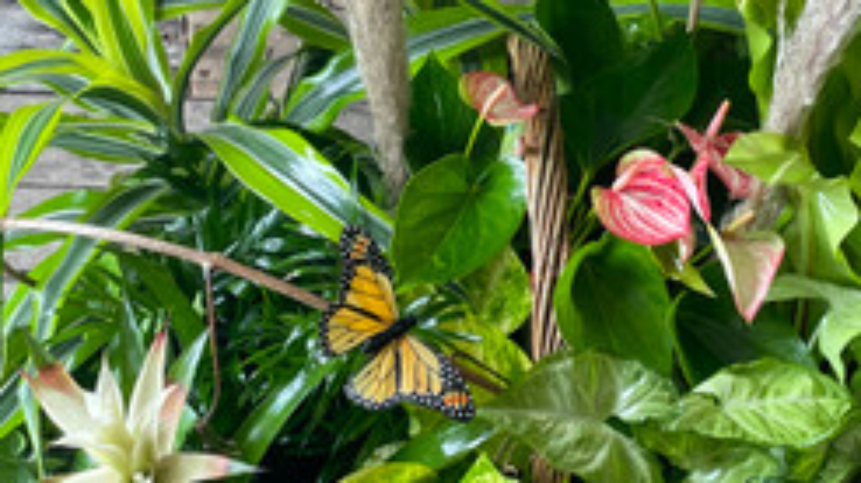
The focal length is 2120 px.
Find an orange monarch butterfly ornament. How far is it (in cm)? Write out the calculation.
Pixel: (386, 341)
Opposite edges: (344, 232), (439, 411)
Apparent size = sqrt((439 - 344)^2 + (411 - 232)^2) = 203 px
Real size: about 8.9 cm
Depth = focal length * real size / apparent size = 2120 * 8.9 / 203 = 92.9 cm
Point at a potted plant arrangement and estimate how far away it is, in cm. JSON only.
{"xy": [593, 208], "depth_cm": 101.8}
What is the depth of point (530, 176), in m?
0.96
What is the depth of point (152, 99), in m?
1.14
